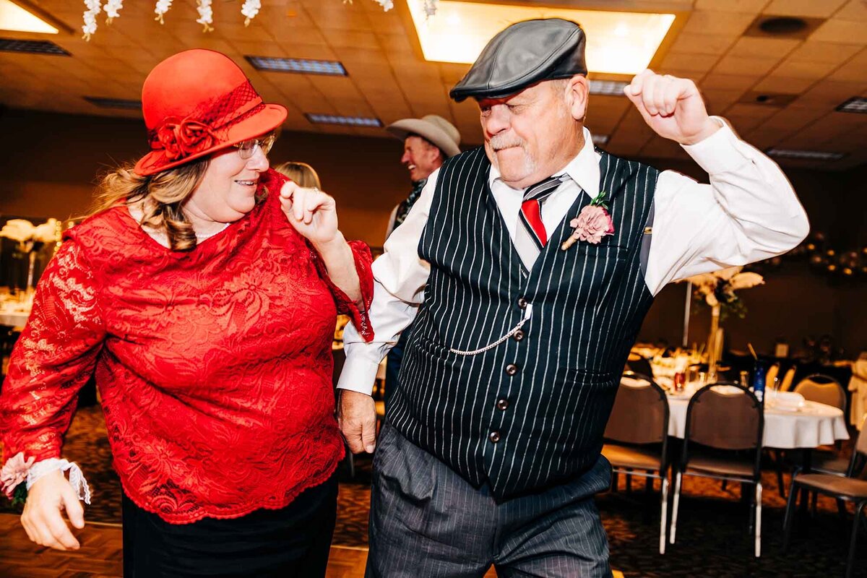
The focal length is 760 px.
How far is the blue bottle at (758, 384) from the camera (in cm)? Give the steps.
Edge pixels: (760, 360), (760, 402)
Physical span ≈ 26.6 cm
Span in pixels = 402 - 360 = 42 px
Distance = focal length · physical span / span in pixels = 760 · 26.6 / 42 = 481.3 cm
